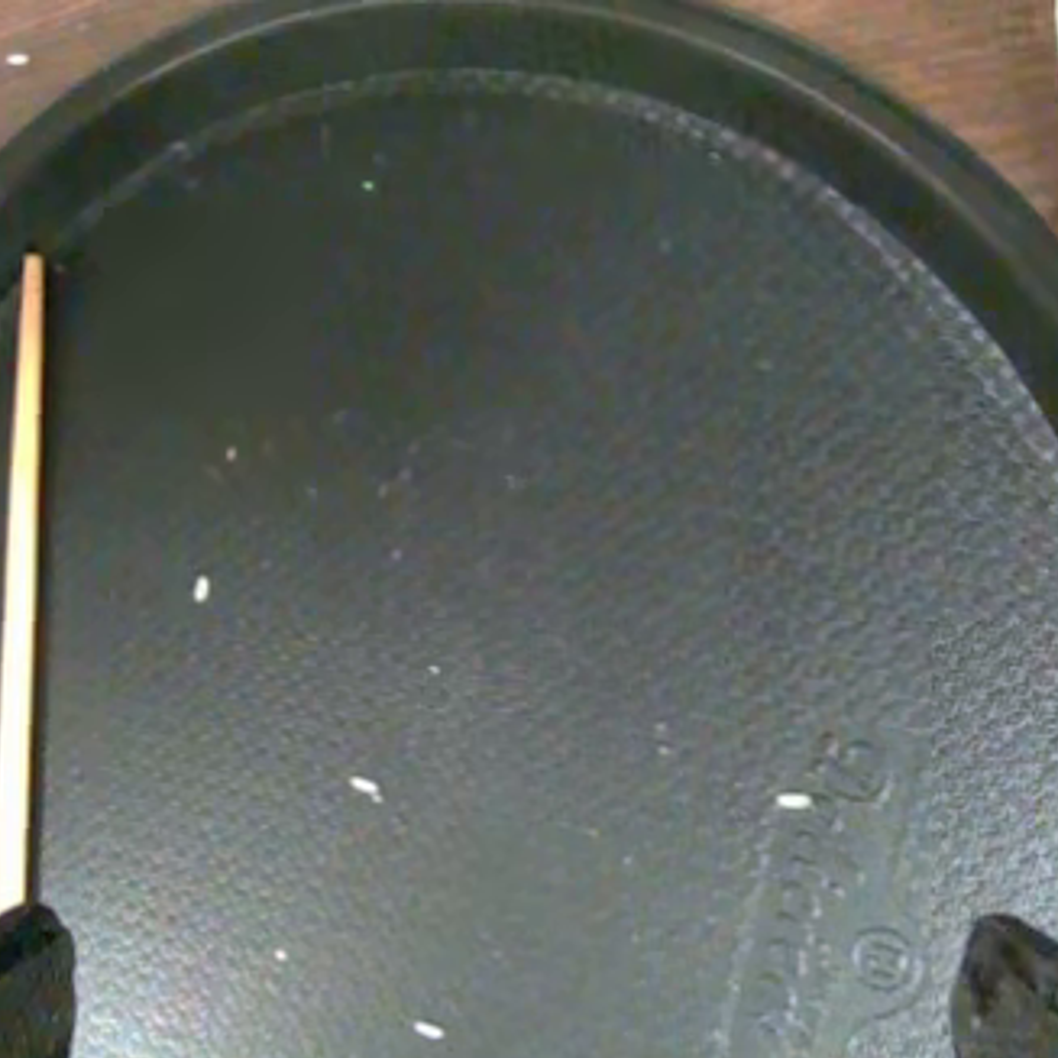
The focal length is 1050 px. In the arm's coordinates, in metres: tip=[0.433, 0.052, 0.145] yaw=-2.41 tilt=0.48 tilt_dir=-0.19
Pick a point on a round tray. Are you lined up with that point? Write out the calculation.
Round tray: pixel (651, 635)
Spot straight below the gripper: (707, 705)
Error right in the image ~ -0.013 m
Error up in the image ~ 0.016 m
Image right, in the arm's axes = (cos(yaw), sin(yaw)) = (cos(-2.41), sin(-2.41)) = (-0.744, -0.668)
Image up, in the arm's axes = (-sin(yaw), cos(yaw)) = (0.668, -0.744)
Move = error right * image right + error up * image up = -0.013 * (-0.744, -0.668) + 0.016 * (0.668, -0.744) = (0.020, -0.003) m
Goal = tip + move = (0.433, 0.052) + (0.020, -0.003) = (0.453, 0.049) m
Length of the move = sqrt(0.020**2 + (-0.003)**2) = 0.02022 m
Lined up (within 0.02 m)? 0.02022 >= 0.02, so no
